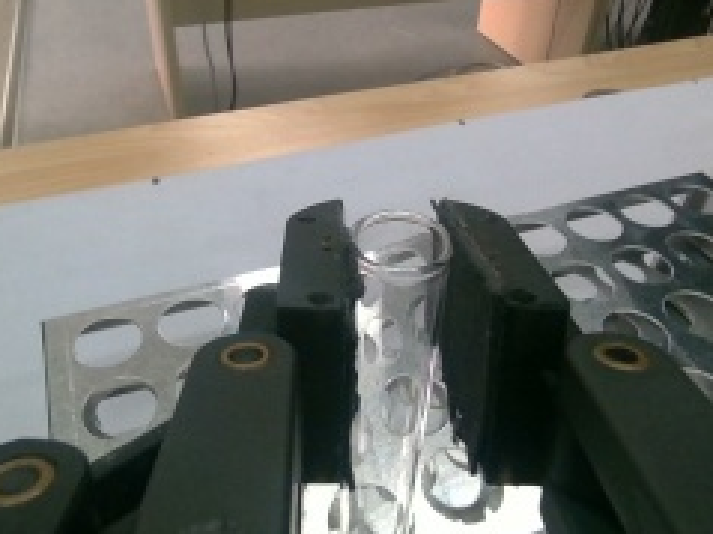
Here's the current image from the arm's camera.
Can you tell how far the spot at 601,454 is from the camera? 6.6 centimetres
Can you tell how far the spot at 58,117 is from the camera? 177.8 centimetres
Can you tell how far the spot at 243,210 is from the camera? 34.6 centimetres
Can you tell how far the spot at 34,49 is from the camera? 213.8 centimetres
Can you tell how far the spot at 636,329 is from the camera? 18.8 centimetres
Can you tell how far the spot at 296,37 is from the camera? 219.1 centimetres
